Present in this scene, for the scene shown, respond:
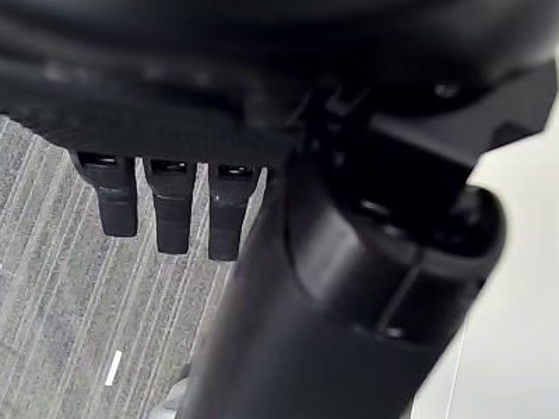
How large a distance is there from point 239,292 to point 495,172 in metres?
0.638

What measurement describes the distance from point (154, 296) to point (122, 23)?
1.970ft

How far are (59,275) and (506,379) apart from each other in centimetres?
58.8

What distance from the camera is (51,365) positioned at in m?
0.565

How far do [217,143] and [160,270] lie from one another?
1.902 ft

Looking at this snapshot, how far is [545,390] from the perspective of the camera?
385 millimetres

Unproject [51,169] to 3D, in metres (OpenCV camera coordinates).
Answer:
(-0.358, -0.062, 0.643)

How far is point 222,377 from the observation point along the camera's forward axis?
0.204 ft

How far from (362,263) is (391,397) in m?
0.022

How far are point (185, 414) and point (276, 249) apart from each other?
0.142 feet

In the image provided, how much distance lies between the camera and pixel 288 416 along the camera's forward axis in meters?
0.061

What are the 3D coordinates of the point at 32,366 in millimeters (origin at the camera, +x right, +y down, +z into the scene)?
(-357, 226, 561)

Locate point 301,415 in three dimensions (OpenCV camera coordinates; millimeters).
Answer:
(3, 30, 60)

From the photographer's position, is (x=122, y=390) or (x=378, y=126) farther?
(x=122, y=390)

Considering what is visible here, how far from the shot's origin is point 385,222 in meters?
0.051

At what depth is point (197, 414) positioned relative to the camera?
0.228 ft

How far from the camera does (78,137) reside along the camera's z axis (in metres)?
0.076

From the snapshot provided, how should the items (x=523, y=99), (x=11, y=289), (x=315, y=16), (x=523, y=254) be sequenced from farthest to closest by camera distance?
(x=11, y=289) > (x=523, y=254) > (x=523, y=99) > (x=315, y=16)

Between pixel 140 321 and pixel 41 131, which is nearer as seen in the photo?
pixel 41 131

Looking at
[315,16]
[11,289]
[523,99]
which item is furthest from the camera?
[11,289]

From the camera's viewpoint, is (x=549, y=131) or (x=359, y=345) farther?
(x=549, y=131)

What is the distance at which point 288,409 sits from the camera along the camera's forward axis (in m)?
0.060

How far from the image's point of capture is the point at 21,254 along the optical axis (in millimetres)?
603
